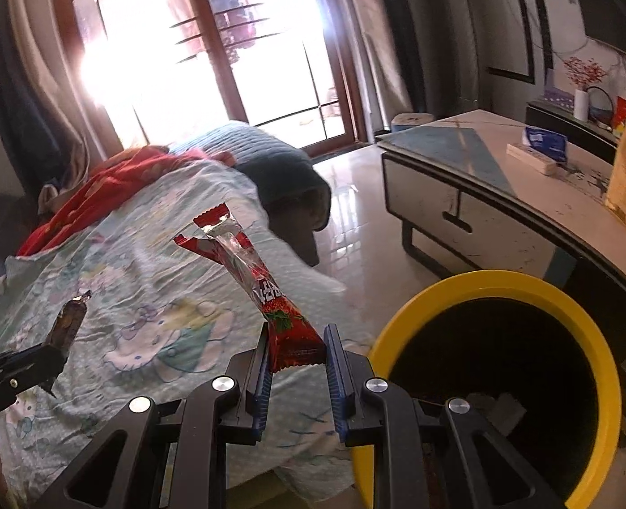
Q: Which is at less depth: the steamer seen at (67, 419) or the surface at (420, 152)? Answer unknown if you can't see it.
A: unknown
